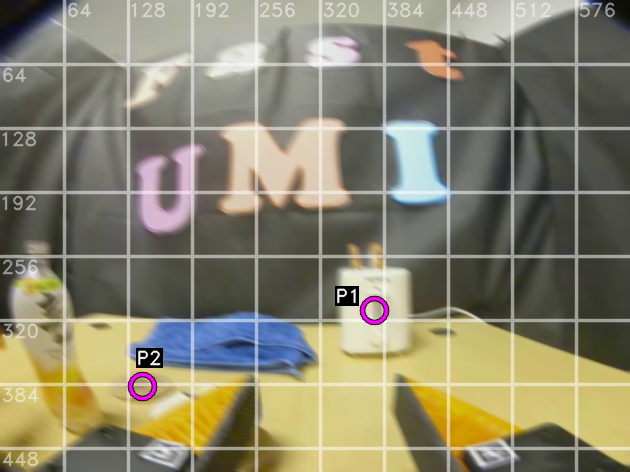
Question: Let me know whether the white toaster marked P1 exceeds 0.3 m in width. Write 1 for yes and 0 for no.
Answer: 0

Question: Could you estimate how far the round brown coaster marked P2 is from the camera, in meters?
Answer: The round brown coaster marked P2 lies at roughly 0.292 m from the camera.

